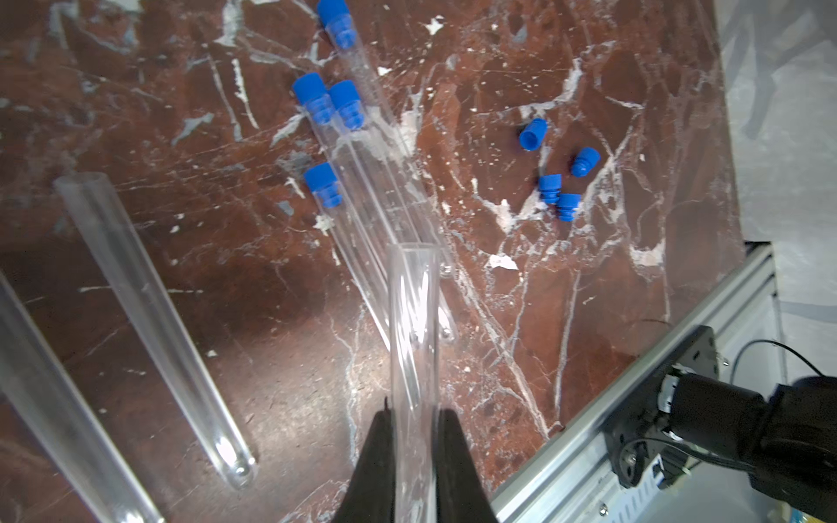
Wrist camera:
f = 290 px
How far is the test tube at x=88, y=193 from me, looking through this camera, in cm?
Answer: 12.4 cm.
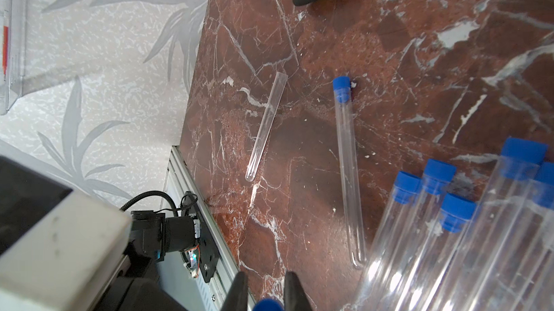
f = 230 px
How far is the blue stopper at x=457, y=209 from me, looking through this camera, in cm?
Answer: 13.9 cm.
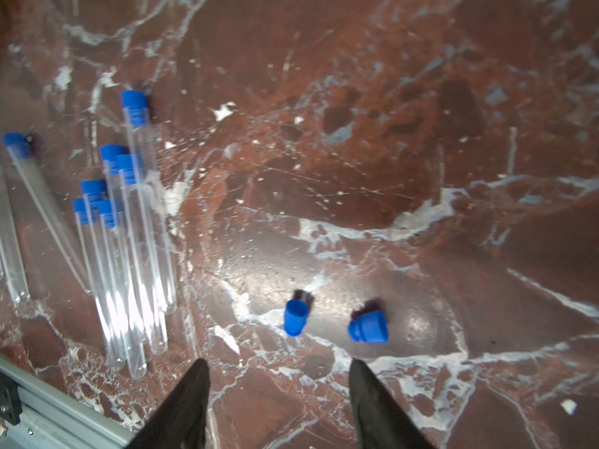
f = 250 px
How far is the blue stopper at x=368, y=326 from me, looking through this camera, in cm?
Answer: 14.5 cm.
